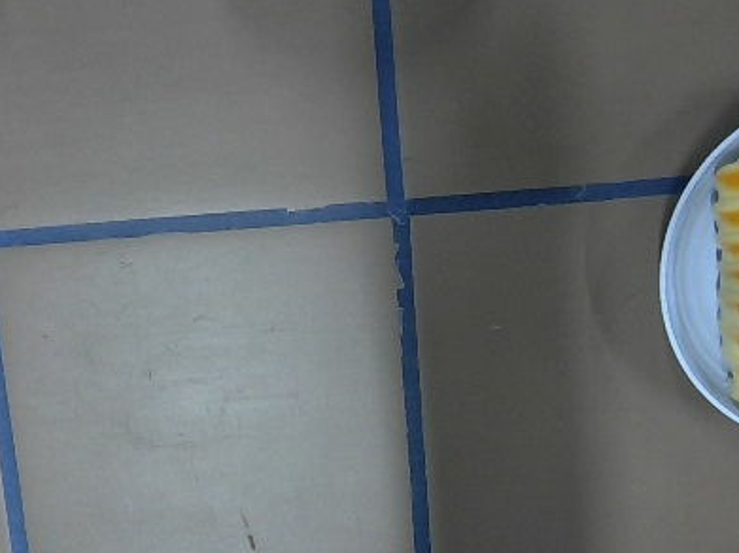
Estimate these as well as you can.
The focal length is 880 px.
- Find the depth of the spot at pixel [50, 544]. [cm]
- 52 cm
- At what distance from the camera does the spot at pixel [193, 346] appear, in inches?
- 20 in
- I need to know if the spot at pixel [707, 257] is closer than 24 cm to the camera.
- No
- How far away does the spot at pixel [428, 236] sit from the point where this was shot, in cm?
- 50 cm
